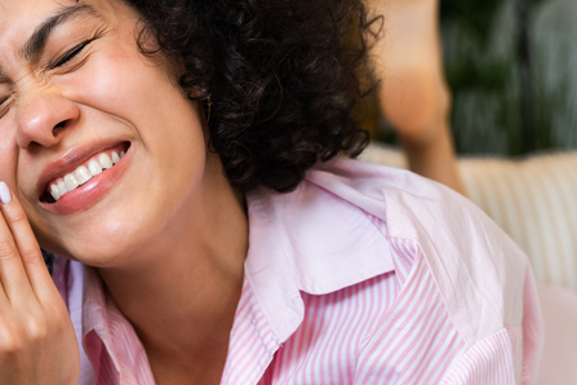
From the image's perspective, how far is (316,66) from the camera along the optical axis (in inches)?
39.5

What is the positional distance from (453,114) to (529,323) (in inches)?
76.5

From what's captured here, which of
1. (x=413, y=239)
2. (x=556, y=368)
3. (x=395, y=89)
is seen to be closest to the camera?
(x=413, y=239)

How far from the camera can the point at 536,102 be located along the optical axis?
289 cm

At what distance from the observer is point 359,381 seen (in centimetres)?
82

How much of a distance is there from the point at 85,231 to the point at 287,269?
0.21 meters

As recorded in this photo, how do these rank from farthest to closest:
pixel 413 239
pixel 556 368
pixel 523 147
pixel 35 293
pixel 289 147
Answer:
pixel 523 147 → pixel 556 368 → pixel 289 147 → pixel 413 239 → pixel 35 293

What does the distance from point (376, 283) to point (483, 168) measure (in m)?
0.86

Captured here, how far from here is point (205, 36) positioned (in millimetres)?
907

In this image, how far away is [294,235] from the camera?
0.92 m

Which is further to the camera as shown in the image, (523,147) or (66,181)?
(523,147)

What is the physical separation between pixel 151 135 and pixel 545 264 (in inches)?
37.7

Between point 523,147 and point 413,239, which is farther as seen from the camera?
point 523,147

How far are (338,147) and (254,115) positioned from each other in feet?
0.47

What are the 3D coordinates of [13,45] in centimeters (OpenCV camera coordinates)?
(-22, -12, 75)

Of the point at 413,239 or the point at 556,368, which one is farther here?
the point at 556,368

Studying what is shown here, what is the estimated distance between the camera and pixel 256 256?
908 mm

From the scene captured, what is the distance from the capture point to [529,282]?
98 cm

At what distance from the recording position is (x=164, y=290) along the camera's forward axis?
3.01 ft

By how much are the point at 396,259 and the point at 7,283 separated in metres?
0.34

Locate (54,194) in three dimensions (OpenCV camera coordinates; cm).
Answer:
(-19, 0, 77)

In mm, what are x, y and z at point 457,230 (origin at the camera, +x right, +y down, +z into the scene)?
(147, 34, 869)

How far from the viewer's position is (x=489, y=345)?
0.79 meters
